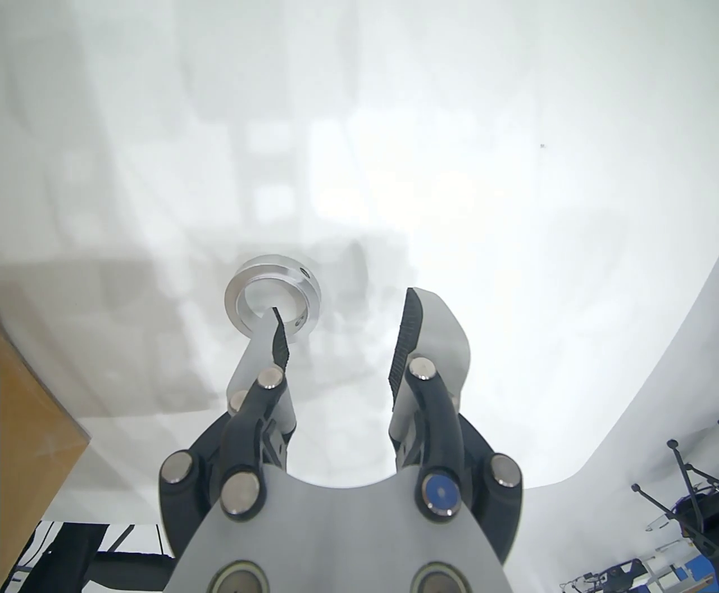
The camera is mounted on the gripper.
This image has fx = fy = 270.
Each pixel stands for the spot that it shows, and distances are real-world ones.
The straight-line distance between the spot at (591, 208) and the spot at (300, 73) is 163 millimetres.
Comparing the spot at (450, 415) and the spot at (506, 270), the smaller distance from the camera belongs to the spot at (450, 415).
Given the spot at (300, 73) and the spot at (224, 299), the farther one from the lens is the spot at (224, 299).
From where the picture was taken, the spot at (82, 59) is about 94 millimetres away.
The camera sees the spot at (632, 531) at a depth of 2045 millimetres.
